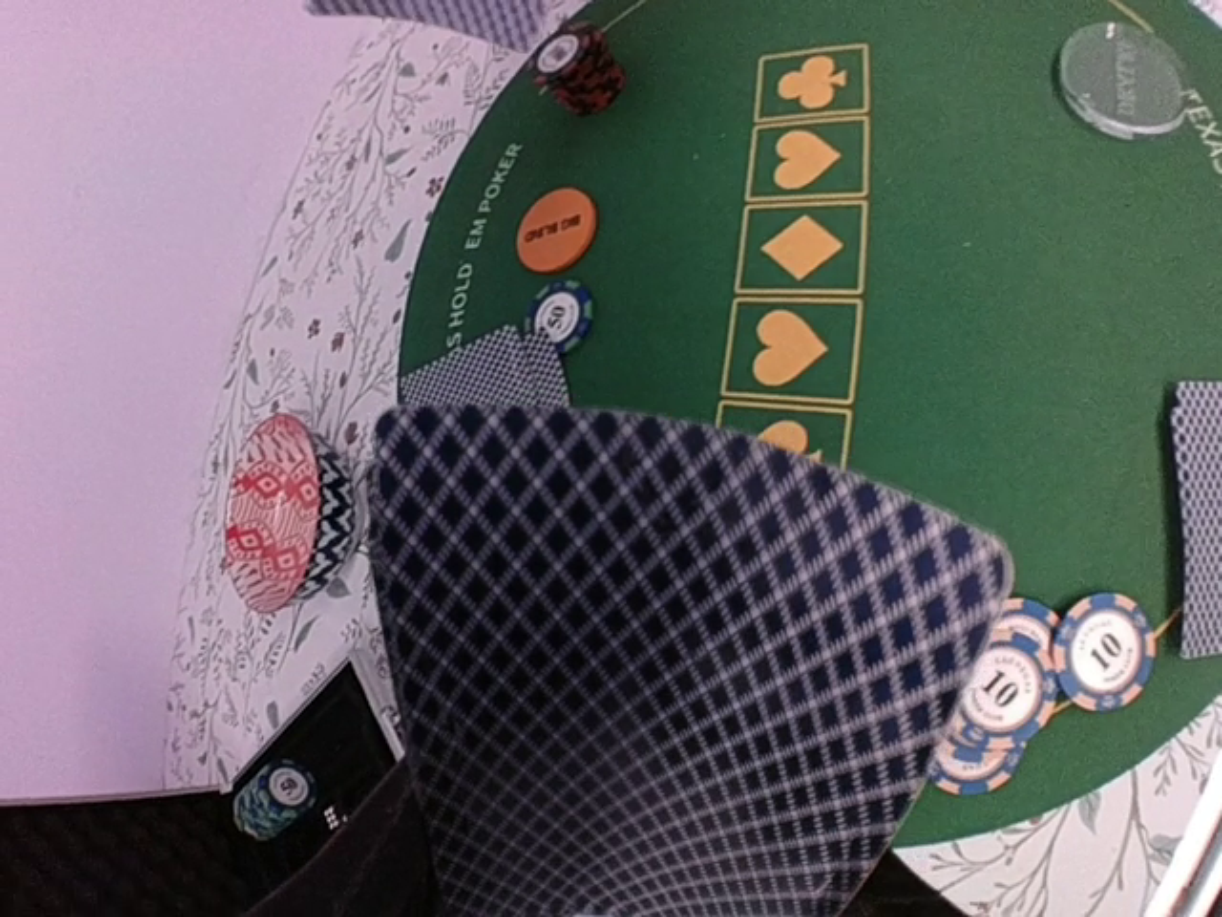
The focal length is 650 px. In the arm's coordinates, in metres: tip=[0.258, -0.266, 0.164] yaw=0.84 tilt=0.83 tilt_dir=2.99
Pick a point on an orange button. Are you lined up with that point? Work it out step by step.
Orange button: pixel (558, 228)
Spot straight below the gripper: (608, 779)
Error right in the image ≈ -0.119 m
Error up in the image ≈ 0.213 m
Image right, in the arm's axes = (cos(yaw), sin(yaw)) = (cos(0.84), sin(0.84)) = (0.667, 0.745)
Image up, in the arm's axes = (-sin(yaw), cos(yaw)) = (-0.745, 0.667)
Move = error right × image right + error up × image up = -0.119 × (0.667, 0.745) + 0.213 × (-0.745, 0.667) = (-0.238, 0.053) m
New position = tip + move = (0.258, -0.266) + (-0.238, 0.053) = (0.020, -0.213) m
Distance to move = √((-0.238)² + 0.053²) = 0.244 m
Lined up (within 0.02 m)? 0.244 ≥ 0.02, so no
